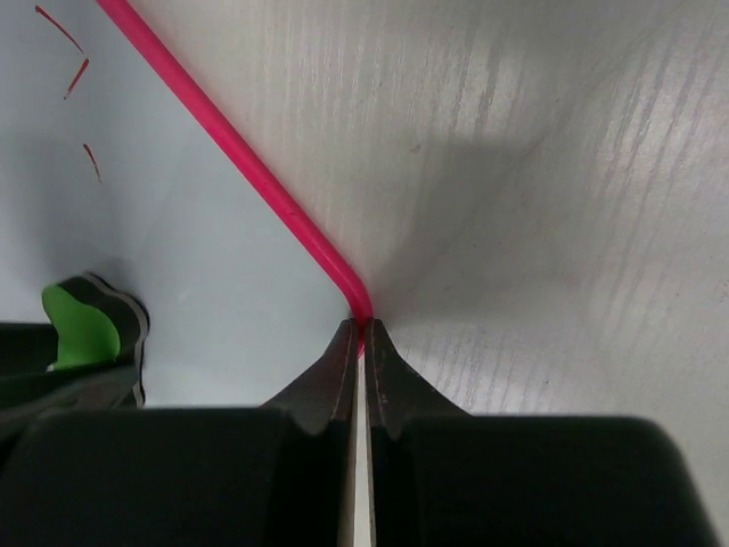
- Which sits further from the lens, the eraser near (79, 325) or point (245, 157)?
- The eraser near (79, 325)
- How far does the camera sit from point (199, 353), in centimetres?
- 18.6 centimetres
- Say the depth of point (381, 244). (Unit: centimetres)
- 13.7 centimetres
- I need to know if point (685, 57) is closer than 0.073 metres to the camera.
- No
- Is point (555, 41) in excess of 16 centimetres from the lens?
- No
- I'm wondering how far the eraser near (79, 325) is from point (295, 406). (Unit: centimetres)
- 14.5 centimetres
